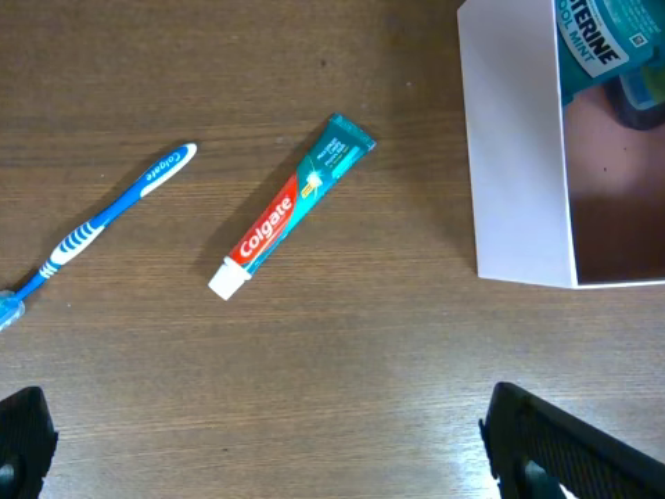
- How would the gripper need to translate, in its own coordinates, for its tips to touch the teal mouthwash bottle at (621,35)?
A. 16.8 cm right, then 7.1 cm down, then 16.6 cm forward B. 16.8 cm right, then 7.1 cm up, then 16.6 cm forward C. 16.8 cm left, then 7.1 cm down, then 16.6 cm forward D. 16.8 cm left, then 7.1 cm up, then 16.6 cm forward
- B
- How would the gripper need to translate, in its own coordinates, for its tips to touch the toothpaste tube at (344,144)?
A. 4.8 cm right, then 0.4 cm up, then 22.9 cm forward B. 4.8 cm left, then 0.4 cm up, then 22.9 cm forward
- A
